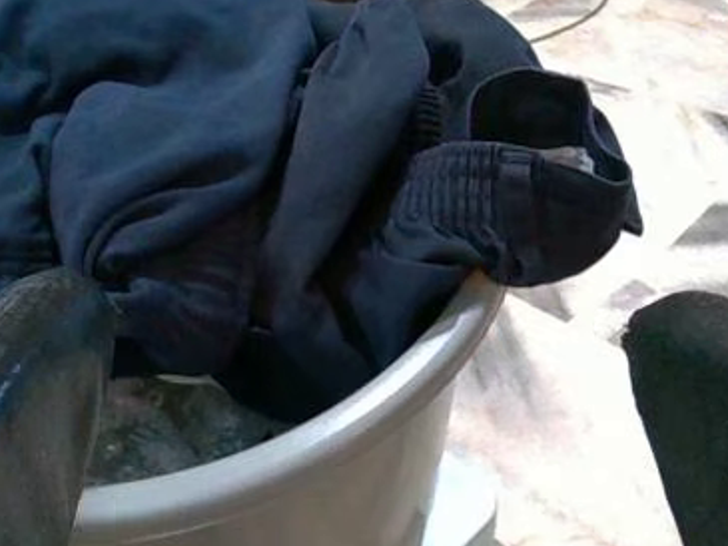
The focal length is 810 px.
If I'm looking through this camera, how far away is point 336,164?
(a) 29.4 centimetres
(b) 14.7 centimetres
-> a
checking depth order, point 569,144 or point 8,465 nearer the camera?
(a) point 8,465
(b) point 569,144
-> a
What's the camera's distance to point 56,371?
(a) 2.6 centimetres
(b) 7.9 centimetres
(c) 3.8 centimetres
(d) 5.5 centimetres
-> b
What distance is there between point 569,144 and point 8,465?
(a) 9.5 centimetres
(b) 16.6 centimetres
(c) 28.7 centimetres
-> c
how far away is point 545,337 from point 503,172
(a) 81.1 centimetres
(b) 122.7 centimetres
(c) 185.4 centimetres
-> a
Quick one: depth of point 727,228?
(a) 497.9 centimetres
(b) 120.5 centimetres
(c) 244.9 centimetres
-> b
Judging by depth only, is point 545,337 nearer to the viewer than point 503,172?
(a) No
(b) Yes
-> a
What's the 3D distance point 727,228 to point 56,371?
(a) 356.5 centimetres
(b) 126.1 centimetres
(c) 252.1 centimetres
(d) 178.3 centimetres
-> b
